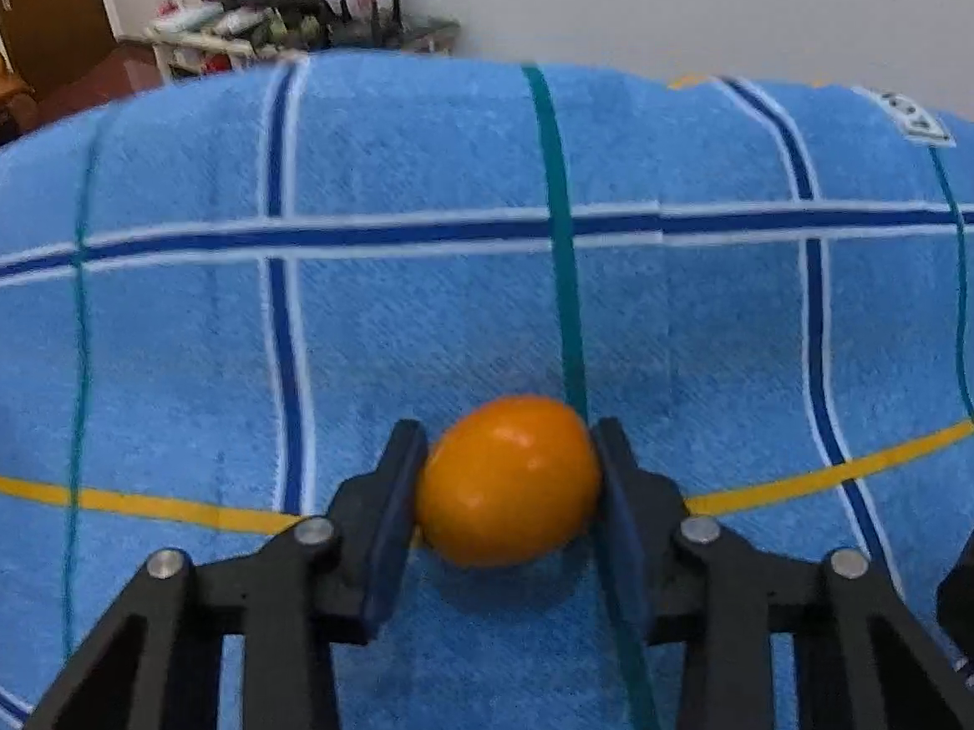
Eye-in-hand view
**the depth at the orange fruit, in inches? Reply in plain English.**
Maybe 3.6 in.

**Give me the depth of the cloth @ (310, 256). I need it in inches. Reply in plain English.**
The depth is 5.2 in.

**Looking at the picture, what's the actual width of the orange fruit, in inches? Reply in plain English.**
The orange fruit: about 1.5 in.

